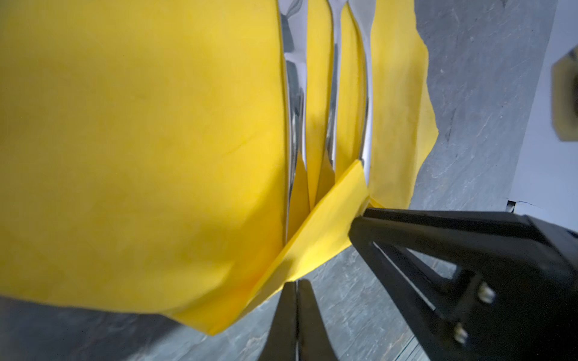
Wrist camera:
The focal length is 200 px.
(1) How much more distant than the point at (x=72, y=278) is the point at (x=364, y=160)? A rough figure will do. Spell it out.
Solution: Six centimetres
(2) is the point at (x=331, y=140) more distant from the lens than the point at (x=437, y=59)
(Y/N)
Solution: N
(3) How far does the point at (x=331, y=140) sit from the point at (x=261, y=90)? A rough figure will do. Spell it out.
Solution: Four centimetres
